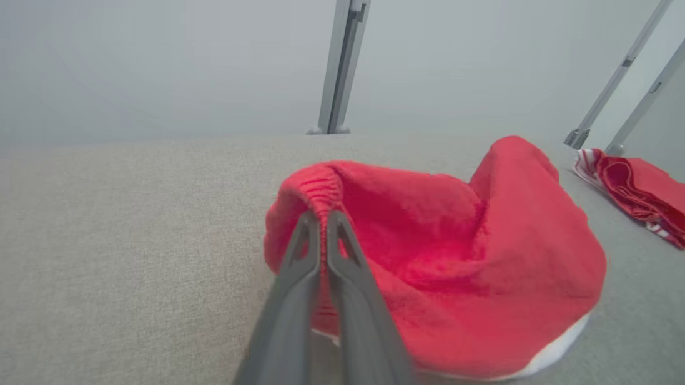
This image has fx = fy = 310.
### Which is closer: pixel (134, 10), the garment at (461, 271)?
The garment at (461, 271)

### What depth does the camera see pixel (543, 276) at, in inches?
8.0in

### Can you estimate how far pixel (543, 276) is from the garment at (461, 271), in inches?
2.6in

### Please give distance of pixel (249, 271) from pixel (508, 80). (Unit: inches)
35.9in

### Is distance camera to pixel (249, 271) smaller than 4in? True or false?
False

